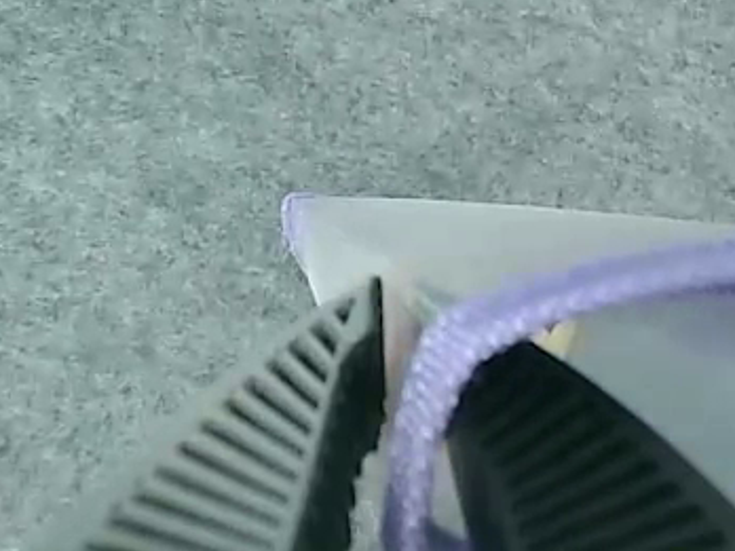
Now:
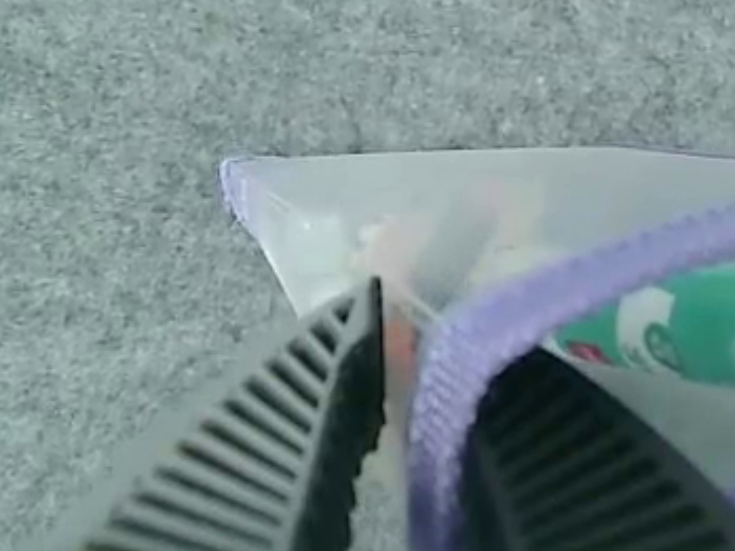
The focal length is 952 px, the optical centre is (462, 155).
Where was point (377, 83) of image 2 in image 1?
[599, 181]
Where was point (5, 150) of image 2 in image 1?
[257, 141]
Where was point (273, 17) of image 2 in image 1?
[521, 92]
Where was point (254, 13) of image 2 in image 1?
[505, 83]
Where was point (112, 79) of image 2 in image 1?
[366, 105]
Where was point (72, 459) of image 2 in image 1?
hidden
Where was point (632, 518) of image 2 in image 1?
on the gripper
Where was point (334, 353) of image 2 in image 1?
on the gripper
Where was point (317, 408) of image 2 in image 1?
on the gripper
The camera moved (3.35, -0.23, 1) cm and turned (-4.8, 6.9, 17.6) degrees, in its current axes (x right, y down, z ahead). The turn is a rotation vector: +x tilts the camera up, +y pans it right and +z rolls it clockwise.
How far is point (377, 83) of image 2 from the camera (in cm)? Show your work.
Match in image 1: (599, 181)
Lens distortion: small
Without the rotation = (599, 181) rotated by (4.8, -6.9, -17.6) degrees = (475, 78)
Shift in x = 475 − 377 = 98 px
Pixels from centre = 475 − 462 = 13 px
Depth = (focal length × move right − pixels from centre × move ahead) / shift = (952 × 3.35 − 13 × 1) / 98 = (3189.2 − 13) / 98 = 3176.2 / 98 = 32.4 cm
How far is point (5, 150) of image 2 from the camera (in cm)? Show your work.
Match in image 1: (257, 141)
Lens distortion: small
Without the rotation = (257, 141) rotated by (4.8, -6.9, -17.6) degrees = (128, 143)
Shift in x = 128 − 5 = 123 px
Pixels from centre = 128 − 462 = -334 px
Depth = (focal length × move right − pixels from centre × move ahead) / shift = (952 × 3.35 − (-334) × 1) / 123 = (3189.2 − (-334)) / 123 = 3523.2 / 123 = 28.6 cm
